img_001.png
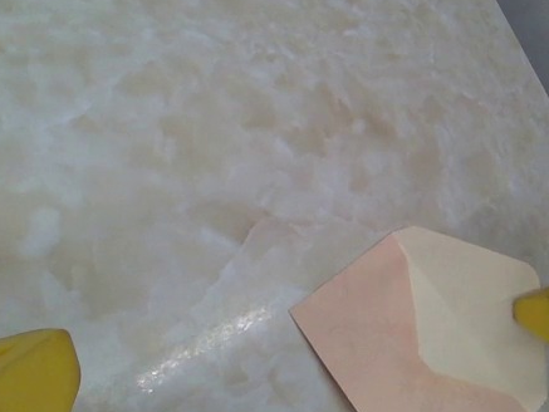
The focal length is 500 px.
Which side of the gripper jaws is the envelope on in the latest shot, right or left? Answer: right
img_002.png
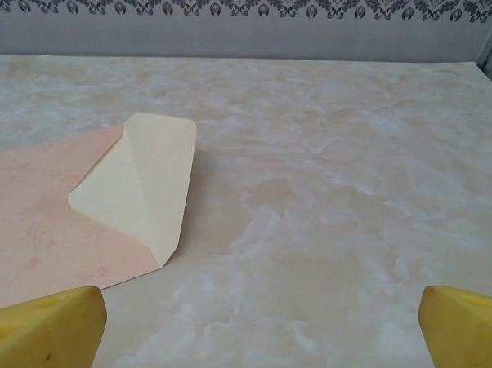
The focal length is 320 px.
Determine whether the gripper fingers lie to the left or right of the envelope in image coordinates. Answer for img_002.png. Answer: right
